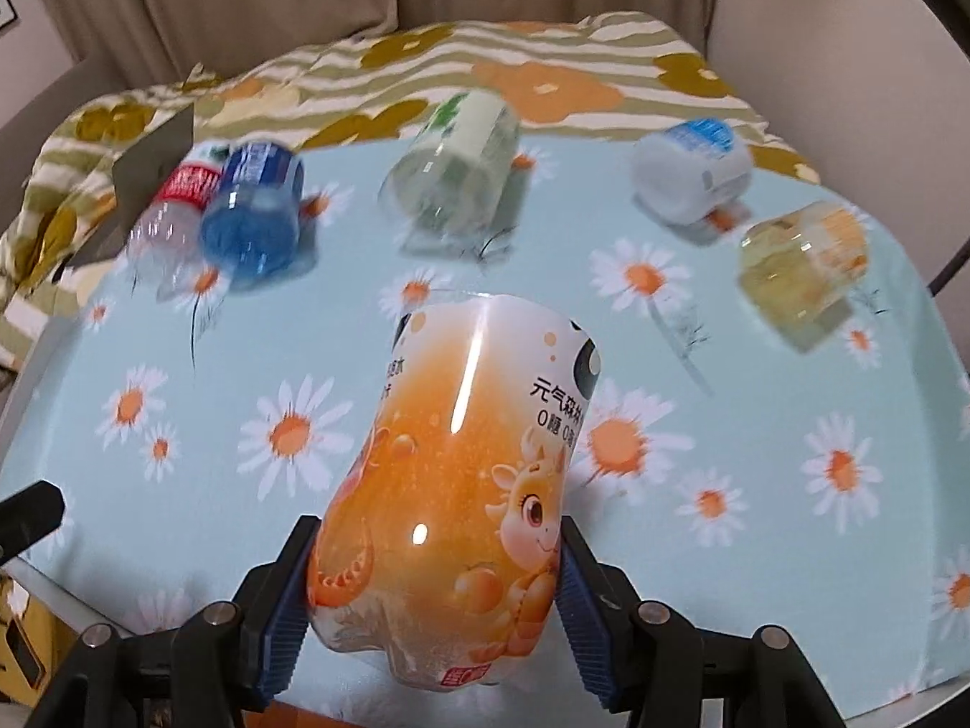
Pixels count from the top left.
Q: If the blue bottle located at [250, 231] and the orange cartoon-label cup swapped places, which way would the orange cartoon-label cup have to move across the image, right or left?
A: left
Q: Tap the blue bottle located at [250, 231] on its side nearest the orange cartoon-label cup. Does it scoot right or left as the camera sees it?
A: left
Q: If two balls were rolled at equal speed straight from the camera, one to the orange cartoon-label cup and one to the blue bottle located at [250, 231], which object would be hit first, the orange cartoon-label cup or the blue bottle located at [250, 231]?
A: the orange cartoon-label cup
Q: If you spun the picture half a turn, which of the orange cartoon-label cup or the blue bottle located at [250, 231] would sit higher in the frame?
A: the orange cartoon-label cup
